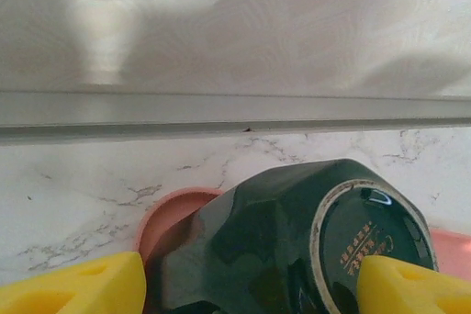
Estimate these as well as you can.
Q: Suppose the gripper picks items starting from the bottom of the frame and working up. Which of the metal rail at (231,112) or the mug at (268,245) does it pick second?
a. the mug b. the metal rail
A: b. the metal rail
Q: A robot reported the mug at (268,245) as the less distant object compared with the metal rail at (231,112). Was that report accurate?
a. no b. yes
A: b. yes
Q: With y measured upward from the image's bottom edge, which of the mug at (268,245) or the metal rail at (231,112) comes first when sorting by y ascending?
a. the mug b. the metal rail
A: a. the mug
